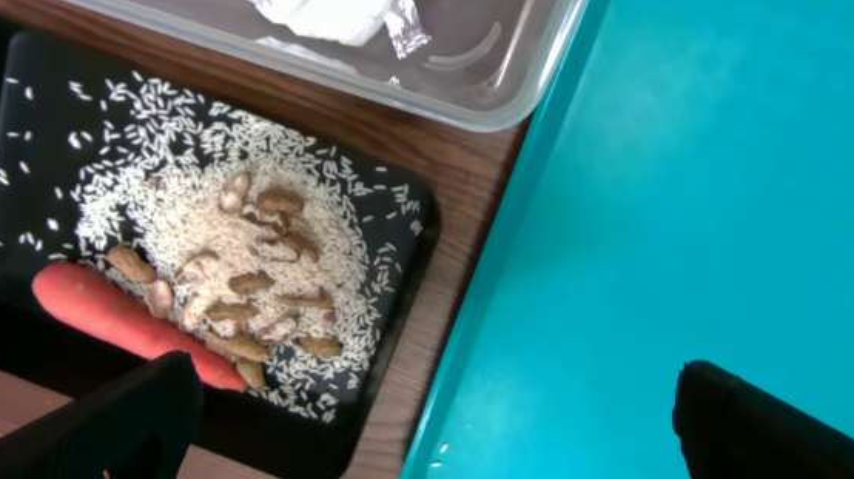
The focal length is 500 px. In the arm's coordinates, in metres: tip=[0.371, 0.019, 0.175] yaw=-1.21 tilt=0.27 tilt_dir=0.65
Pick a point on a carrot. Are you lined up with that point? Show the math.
Carrot: at (84, 301)
Going straight down, the gripper lands at: (464, 201)
Error right in the picture ≈ -0.213 m
Error up in the picture ≈ -0.060 m
Picture right, in the arm's axes = (cos(yaw), sin(yaw)) = (cos(-1.21), sin(-1.21)) = (0.353, -0.936)
Picture up, in the arm's axes = (-sin(yaw), cos(yaw)) = (0.936, 0.353)
Move = error right * picture right + error up * picture up = -0.213 * (0.353, -0.936) + (-0.060) * (0.936, 0.353) = (-0.131, 0.178) m
New position = tip + move = (0.371, 0.019) + (-0.131, 0.178) = (0.240, 0.197) m
Distance to move = sqrt((-0.131)^2 + 0.178^2) = 0.221 m
Lined up (within 0.02 m)? 0.221 >= 0.02, so no
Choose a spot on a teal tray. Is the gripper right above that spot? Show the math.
Teal tray: at (709, 234)
Going straight down, the gripper lands at: (464, 201)
Error right in the picture ≈ 0.130 m
Error up in the picture ≈ -0.014 m
Picture right, in the arm's axes = (cos(yaw), sin(yaw)) = (cos(-1.21), sin(-1.21)) = (0.353, -0.936)
Picture up, in the arm's axes = (-sin(yaw), cos(yaw)) = (0.936, 0.353)
Move = error right * picture right + error up * picture up = 0.130 * (0.353, -0.936) + (-0.014) * (0.936, 0.353) = (0.033, -0.127) m
New position = tip + move = (0.371, 0.019) + (0.033, -0.127) = (0.404, -0.108) m
Distance to move = sqrt(0.033^2 + (-0.127)^2) = 0.131 m
Lined up (within 0.02 m)? 0.131 >= 0.02, so no
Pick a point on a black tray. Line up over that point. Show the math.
Black tray: at (289, 445)
Going straight down, the gripper lands at: (464, 201)
Error right in the picture ≈ -0.100 m
Error up in the picture ≈ -0.148 m
Picture right, in the arm's axes = (cos(yaw), sin(yaw)) = (cos(-1.21), sin(-1.21)) = (0.353, -0.936)
Picture up, in the arm's axes = (-sin(yaw), cos(yaw)) = (0.936, 0.353)
Move = error right * picture right + error up * picture up = -0.100 * (0.353, -0.936) + (-0.148) * (0.936, 0.353) = (-0.174, 0.041) m
New position = tip + move = (0.371, 0.019) + (-0.174, 0.041) = (0.197, 0.060) m
Distance to move = sqrt((-0.174)^2 + 0.041^2) = 0.179 m
Lined up already (within 0.02 m)? 0.179 >= 0.02, so no
